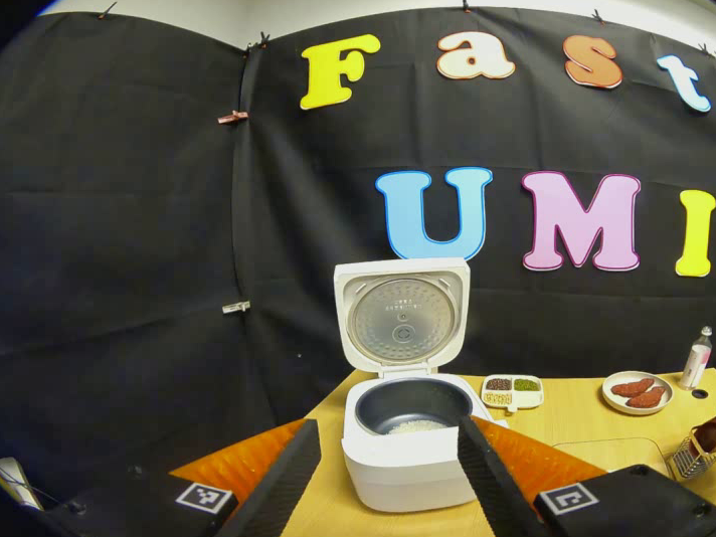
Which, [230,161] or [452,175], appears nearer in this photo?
[452,175]

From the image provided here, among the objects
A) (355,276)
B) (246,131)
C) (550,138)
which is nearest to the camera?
(355,276)

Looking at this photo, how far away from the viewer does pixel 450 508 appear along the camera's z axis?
0.353m

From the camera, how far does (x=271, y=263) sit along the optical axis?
105.9 cm

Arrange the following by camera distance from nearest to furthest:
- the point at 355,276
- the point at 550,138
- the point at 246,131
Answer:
the point at 355,276 < the point at 550,138 < the point at 246,131

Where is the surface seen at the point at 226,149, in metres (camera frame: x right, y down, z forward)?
(-0.472, -0.477, 1.003)

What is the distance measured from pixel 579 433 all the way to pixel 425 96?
1076 mm

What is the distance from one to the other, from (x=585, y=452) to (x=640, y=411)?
210 millimetres

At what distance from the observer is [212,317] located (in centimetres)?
94.2

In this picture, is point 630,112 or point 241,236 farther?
point 241,236

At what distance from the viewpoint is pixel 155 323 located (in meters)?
0.761

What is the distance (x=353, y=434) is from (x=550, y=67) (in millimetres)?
1142

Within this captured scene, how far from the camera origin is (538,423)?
0.552 meters

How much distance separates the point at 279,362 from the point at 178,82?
1171mm

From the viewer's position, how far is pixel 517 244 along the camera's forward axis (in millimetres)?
790

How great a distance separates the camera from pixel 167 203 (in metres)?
0.811

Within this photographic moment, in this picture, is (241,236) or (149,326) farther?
(241,236)

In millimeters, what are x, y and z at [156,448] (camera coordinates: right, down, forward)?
(-606, 581, 658)

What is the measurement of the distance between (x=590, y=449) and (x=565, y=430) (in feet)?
0.288

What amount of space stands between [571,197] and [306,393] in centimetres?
114.1

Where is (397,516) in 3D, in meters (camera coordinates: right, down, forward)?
(0.050, 0.438, 0.355)

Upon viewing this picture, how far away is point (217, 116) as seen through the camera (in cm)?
95.1

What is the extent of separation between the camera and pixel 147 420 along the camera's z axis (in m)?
0.664
